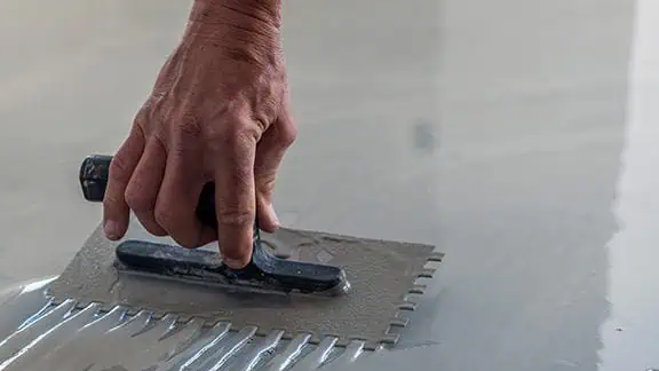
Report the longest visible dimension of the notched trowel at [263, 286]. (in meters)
0.26 meters.
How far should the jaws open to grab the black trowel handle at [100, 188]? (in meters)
0.03 meters.
